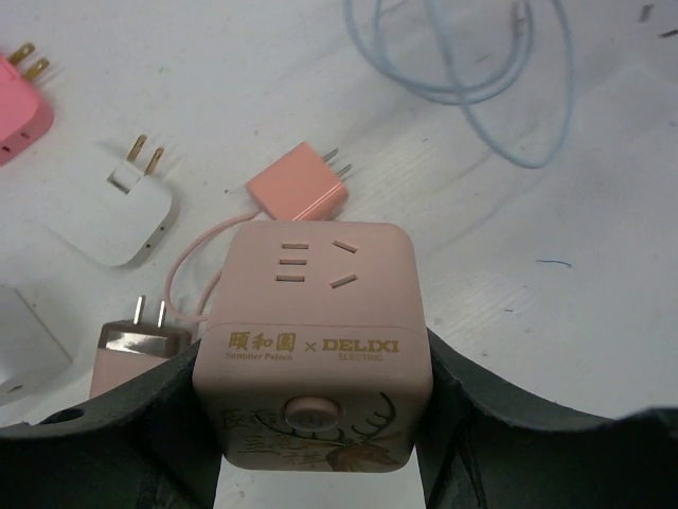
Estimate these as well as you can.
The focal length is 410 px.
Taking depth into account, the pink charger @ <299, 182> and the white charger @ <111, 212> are 11 cm apart.
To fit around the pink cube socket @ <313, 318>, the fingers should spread 5 cm.
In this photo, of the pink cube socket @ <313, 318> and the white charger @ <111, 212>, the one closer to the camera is the pink cube socket.
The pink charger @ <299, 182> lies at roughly 22 cm from the camera.
